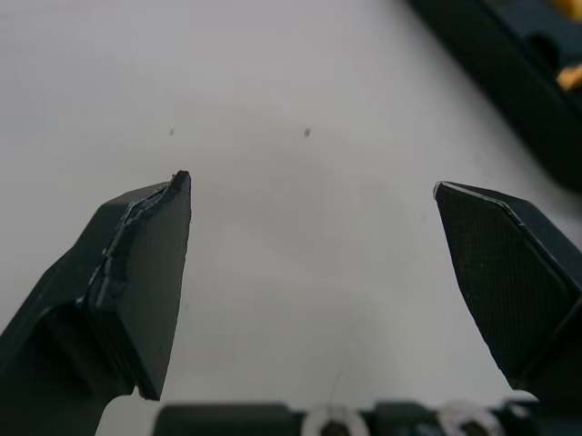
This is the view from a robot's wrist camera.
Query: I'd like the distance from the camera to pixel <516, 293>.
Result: Approximately 2.6 inches
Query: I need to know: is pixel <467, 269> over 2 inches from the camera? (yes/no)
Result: Yes
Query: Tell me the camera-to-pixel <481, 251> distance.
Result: Approximately 3.0 inches
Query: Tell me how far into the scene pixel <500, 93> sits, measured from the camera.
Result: Approximately 7.2 inches
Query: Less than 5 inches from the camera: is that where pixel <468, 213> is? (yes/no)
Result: Yes
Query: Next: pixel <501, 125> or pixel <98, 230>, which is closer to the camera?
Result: Pixel <98, 230>
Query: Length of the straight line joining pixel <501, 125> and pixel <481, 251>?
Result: Approximately 5.3 inches
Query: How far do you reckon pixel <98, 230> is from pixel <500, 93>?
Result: Approximately 7.7 inches
